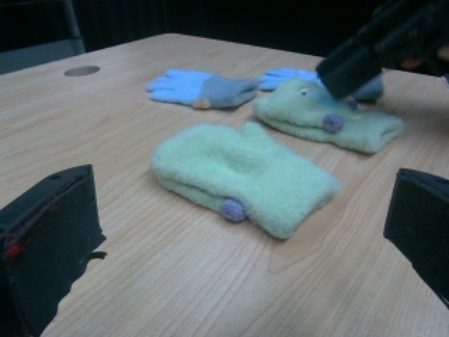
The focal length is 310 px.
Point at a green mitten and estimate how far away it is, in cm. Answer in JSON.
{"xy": [222, 164], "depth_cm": 19.8}
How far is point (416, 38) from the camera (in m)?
0.198
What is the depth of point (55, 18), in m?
1.663
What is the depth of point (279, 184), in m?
0.181
